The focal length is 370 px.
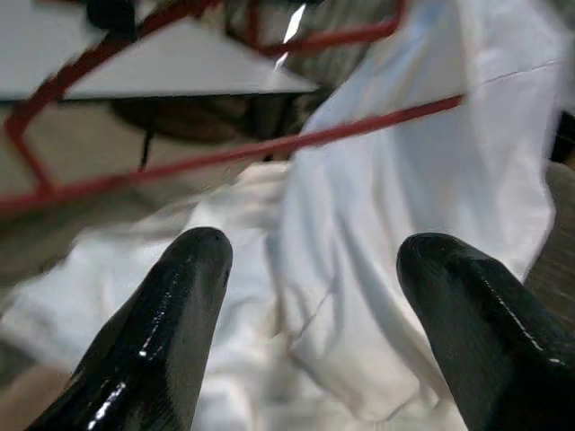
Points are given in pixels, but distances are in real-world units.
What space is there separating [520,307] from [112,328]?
2.79 inches

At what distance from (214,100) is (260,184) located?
0.545 m

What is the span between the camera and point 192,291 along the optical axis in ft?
0.234

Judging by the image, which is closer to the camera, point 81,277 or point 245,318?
point 245,318

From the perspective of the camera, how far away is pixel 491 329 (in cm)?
6.4

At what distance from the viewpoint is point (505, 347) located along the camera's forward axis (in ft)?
0.200

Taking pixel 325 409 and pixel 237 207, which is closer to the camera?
pixel 325 409

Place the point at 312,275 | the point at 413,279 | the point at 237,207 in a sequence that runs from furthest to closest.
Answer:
1. the point at 237,207
2. the point at 312,275
3. the point at 413,279

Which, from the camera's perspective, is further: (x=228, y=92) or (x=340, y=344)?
(x=228, y=92)

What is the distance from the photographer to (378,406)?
0.586ft

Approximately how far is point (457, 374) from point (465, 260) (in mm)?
24

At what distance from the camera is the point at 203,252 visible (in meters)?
0.085

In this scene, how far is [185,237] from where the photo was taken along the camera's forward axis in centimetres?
9.1

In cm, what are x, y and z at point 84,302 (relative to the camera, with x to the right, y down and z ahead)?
(-12.6, 5.7, 22.8)

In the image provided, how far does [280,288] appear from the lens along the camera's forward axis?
223mm

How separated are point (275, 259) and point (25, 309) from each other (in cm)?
16.1

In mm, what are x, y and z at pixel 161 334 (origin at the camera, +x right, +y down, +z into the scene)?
(-21, 20, 60)

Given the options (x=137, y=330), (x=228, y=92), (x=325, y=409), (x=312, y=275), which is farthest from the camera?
(x=228, y=92)

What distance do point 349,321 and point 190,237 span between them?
0.468 feet

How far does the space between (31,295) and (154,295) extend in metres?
0.225

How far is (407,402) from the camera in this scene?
18.5 centimetres

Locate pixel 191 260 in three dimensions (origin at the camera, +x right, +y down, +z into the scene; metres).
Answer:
(-0.020, 0.011, 0.079)

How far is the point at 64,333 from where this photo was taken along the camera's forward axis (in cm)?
21.2
